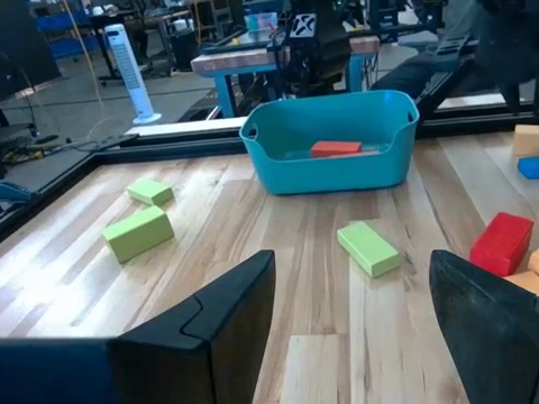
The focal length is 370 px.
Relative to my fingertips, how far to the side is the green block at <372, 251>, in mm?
To line the gripper up with the green block at <372, 251>, it needs to move 31 mm right.
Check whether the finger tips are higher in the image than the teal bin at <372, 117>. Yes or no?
No.
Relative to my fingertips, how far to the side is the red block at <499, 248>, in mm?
To line the gripper up with the red block at <499, 248>, it needs to move 123 mm right.
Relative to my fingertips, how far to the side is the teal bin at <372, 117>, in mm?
To line the gripper up with the teal bin at <372, 117>, it needs to move 55 mm right.
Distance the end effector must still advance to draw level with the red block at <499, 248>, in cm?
The gripper's remaining advance to be level with the red block at <499, 248> is 15.3 cm.
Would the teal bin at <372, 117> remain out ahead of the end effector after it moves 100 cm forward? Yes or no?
No
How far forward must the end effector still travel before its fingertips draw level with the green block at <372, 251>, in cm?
The along-axis distance from the fingertips to the green block at <372, 251> works out to 18.6 cm.
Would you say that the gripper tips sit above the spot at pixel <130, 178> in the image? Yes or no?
No.
